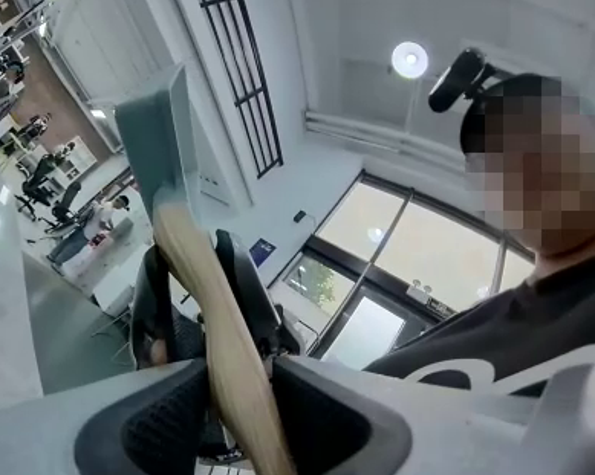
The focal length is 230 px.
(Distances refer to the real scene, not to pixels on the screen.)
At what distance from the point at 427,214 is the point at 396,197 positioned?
548 millimetres

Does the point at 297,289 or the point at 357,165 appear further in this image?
the point at 357,165

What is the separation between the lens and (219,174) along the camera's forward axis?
9.431 ft

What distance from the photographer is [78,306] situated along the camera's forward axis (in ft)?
5.836

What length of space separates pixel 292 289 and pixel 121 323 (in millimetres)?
2234

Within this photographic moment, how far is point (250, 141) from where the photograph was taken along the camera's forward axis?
323.8 cm

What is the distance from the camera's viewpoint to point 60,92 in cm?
340.7

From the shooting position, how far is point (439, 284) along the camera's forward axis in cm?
284.4

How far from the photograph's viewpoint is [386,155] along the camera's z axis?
388.0cm

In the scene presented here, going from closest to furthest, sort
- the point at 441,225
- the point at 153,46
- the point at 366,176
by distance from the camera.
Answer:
the point at 153,46 < the point at 441,225 < the point at 366,176

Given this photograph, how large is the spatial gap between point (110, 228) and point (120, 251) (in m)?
0.422

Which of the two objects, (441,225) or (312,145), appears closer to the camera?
(441,225)

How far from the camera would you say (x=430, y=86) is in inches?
121.48

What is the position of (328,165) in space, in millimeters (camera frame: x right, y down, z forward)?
(555, -1251, 4044)

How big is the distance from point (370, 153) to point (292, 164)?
139.2 centimetres

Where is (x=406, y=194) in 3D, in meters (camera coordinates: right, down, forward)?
(1.797, -0.701, 3.786)

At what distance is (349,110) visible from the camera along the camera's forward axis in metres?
4.422

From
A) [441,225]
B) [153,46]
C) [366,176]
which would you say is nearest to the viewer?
[153,46]

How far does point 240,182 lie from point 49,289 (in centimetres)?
280.4

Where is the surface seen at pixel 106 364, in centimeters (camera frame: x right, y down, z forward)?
(-158.2, 111.0, 137.1)

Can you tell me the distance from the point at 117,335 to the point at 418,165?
481.3 centimetres

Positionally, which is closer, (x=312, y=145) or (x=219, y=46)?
(x=219, y=46)

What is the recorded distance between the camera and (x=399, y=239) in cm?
329.5
